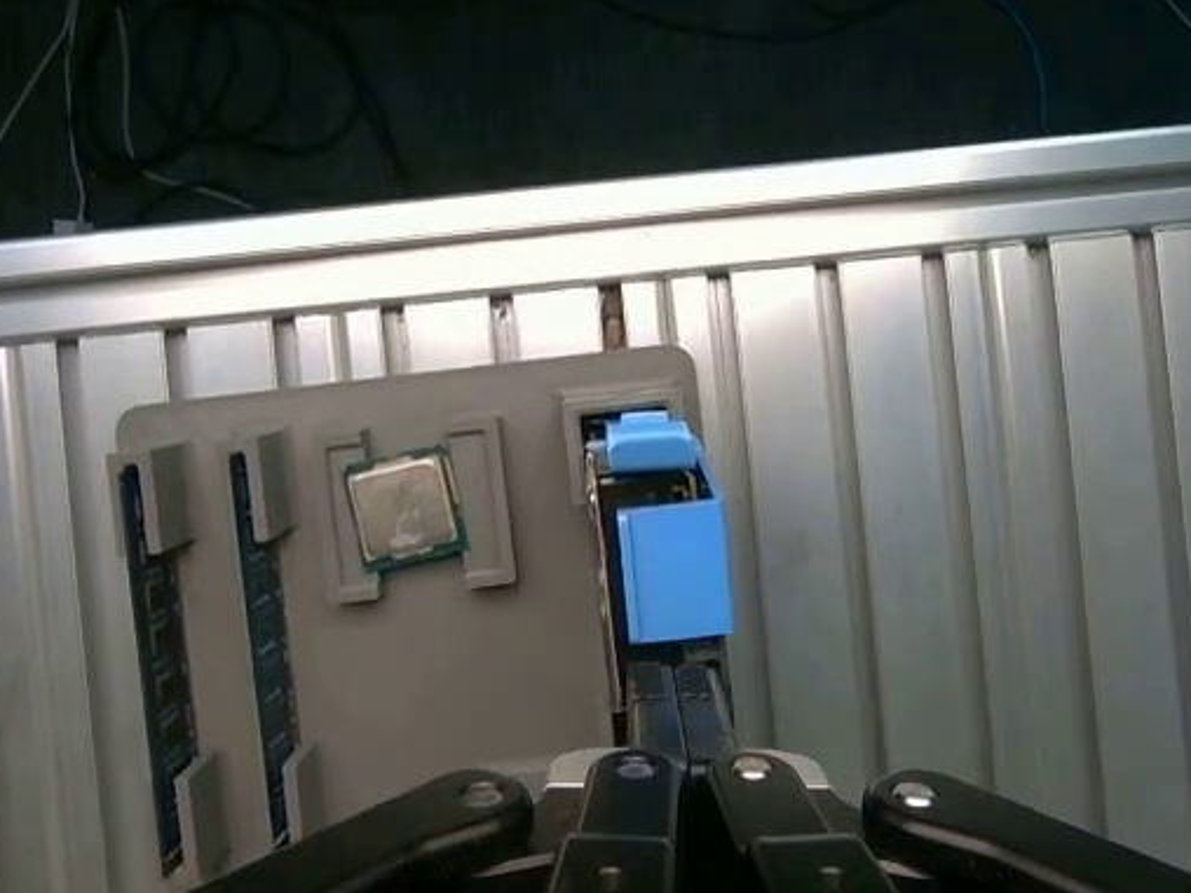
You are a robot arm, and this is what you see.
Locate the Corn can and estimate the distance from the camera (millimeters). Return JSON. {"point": null, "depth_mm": null}
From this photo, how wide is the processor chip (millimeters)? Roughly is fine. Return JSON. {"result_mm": 35}
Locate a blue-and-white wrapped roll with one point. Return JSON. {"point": null}
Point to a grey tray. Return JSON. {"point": [460, 713]}
